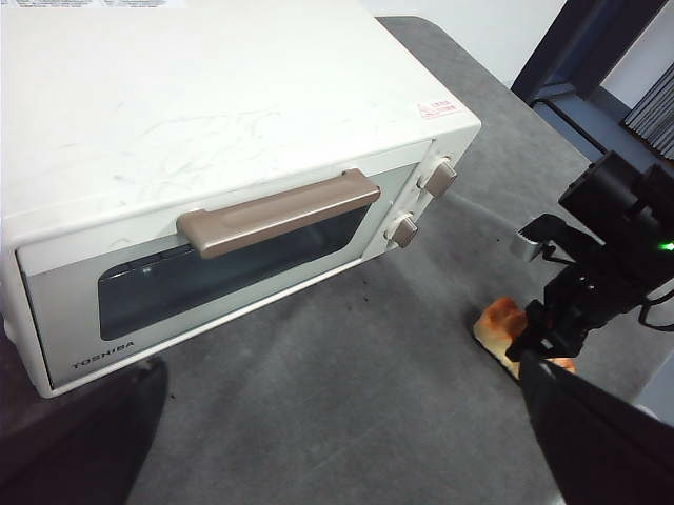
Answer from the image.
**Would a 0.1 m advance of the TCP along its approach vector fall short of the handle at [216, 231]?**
yes

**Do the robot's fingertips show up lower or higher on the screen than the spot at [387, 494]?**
higher

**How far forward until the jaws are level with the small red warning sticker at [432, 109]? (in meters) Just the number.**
0.305

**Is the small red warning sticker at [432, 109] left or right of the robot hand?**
right

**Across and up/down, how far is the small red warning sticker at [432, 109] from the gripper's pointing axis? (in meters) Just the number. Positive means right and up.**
0.071, 0.044

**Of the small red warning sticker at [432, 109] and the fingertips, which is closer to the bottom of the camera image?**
the fingertips

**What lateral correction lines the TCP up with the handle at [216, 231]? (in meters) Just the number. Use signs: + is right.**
-0.070

